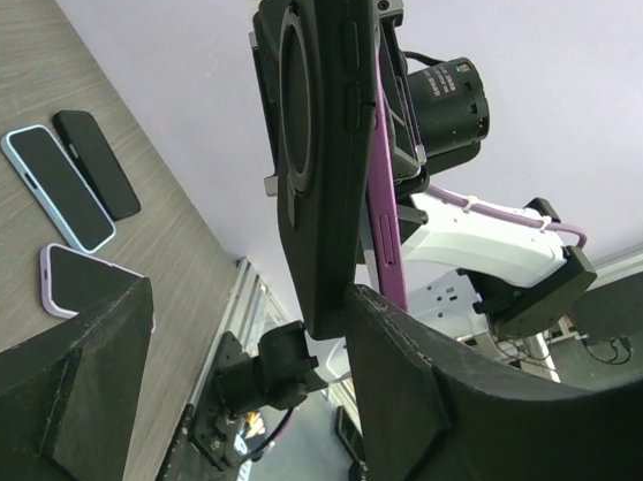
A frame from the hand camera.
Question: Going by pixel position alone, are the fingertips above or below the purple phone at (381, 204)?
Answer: below

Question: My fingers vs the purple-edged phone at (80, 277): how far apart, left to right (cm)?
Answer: left by 17.6 centimeters

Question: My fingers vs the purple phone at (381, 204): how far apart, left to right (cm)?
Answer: right by 3.8 centimeters

